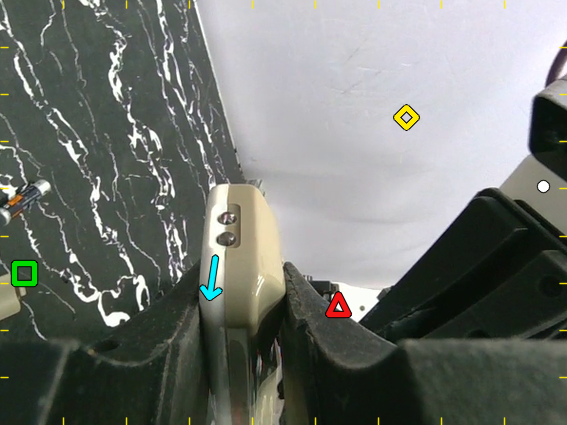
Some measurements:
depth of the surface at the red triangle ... 50.0 centimetres
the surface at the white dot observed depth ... 18.1 centimetres
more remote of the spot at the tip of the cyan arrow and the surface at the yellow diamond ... the surface at the yellow diamond
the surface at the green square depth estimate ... 24.6 centimetres
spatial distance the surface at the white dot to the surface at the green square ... 28.5 centimetres
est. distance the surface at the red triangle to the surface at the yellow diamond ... 32.5 centimetres
